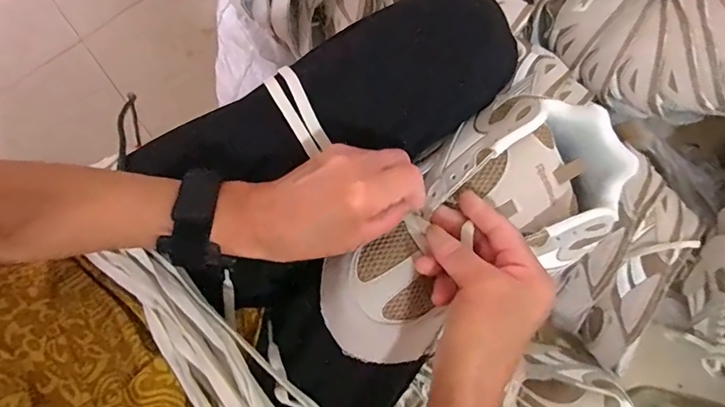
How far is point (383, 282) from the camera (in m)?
0.29
